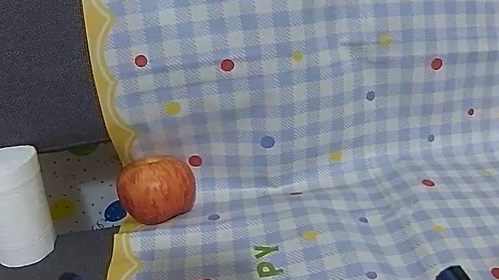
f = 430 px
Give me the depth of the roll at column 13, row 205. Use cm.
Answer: 35.0
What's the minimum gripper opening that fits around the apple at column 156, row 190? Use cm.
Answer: 8.1
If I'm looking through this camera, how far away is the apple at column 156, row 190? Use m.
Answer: 0.412
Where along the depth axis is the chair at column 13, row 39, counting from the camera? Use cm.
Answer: 35.3
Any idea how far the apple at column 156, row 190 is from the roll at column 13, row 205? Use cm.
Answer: 14.3
